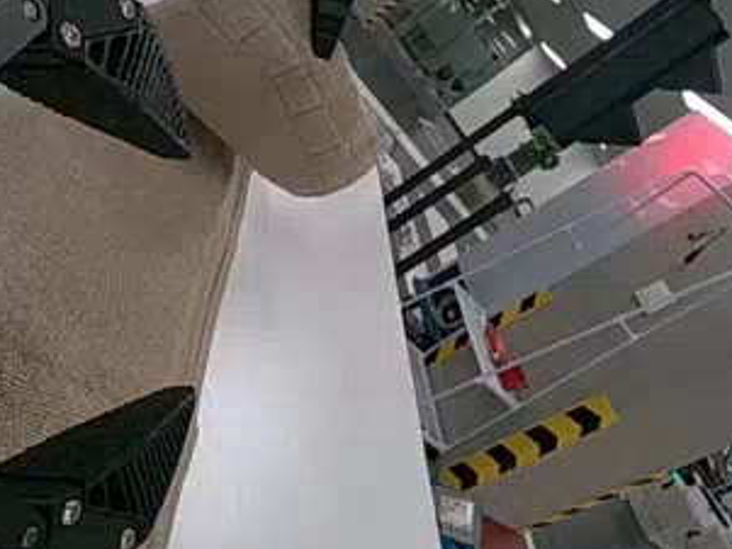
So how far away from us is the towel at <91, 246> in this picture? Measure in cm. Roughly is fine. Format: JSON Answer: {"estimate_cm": 31}
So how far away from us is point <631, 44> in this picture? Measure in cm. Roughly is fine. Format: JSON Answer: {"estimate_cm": 176}
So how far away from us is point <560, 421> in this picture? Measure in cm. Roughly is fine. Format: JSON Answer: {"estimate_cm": 211}
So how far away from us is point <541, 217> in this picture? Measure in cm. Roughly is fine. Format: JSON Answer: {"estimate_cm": 272}
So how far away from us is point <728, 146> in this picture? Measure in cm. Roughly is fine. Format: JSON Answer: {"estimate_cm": 231}
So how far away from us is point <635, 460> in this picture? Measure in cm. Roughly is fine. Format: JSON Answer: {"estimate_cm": 231}
